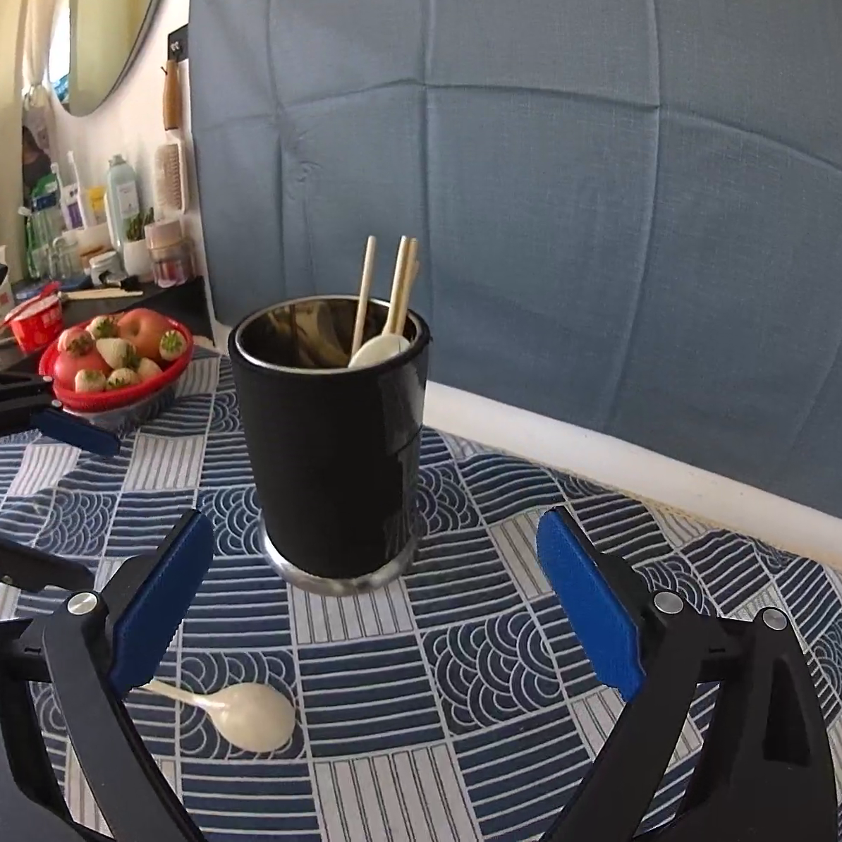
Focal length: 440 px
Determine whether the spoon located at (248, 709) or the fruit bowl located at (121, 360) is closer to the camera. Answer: spoon
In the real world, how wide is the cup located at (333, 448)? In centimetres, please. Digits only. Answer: 9
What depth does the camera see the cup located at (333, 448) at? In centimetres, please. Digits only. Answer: 20
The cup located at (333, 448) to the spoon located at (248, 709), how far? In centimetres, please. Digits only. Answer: 15
